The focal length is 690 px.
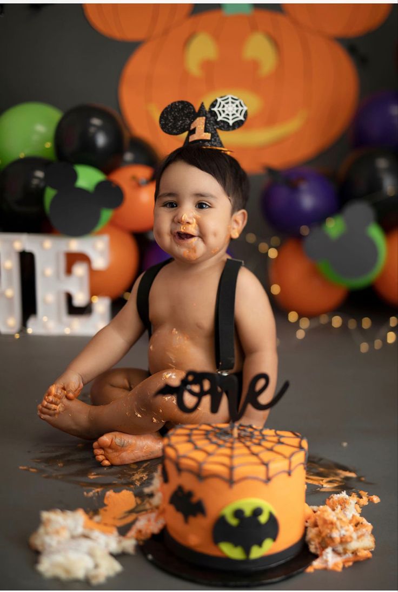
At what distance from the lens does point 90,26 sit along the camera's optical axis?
2.76 meters

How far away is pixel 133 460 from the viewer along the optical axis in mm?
1327

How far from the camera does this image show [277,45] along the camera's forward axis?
288cm

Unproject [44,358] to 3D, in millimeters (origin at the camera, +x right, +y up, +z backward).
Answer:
(-429, -174, -1932)

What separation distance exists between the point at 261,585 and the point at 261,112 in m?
2.30

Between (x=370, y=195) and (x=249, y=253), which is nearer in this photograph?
(x=370, y=195)

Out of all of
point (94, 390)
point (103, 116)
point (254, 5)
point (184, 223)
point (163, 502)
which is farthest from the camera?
point (254, 5)

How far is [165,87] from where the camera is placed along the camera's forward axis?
2.90 metres

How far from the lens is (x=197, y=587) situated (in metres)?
0.96

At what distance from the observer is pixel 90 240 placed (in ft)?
7.68

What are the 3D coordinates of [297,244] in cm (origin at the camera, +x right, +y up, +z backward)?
(36, 19, -257)

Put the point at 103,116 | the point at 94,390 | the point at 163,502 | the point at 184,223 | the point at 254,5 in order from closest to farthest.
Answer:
the point at 163,502 → the point at 184,223 → the point at 94,390 → the point at 103,116 → the point at 254,5

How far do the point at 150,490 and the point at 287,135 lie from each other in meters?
2.08

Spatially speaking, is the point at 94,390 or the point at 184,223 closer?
the point at 184,223

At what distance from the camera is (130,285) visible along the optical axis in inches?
99.6

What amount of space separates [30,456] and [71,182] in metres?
1.08

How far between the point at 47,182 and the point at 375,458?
4.42 ft

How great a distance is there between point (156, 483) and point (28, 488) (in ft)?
0.75

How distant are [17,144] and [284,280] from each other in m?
1.06

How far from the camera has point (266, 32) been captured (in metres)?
2.88

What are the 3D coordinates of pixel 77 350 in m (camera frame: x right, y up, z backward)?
(-0.36, -0.16, -2.04)

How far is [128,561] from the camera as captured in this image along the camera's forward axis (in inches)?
39.6
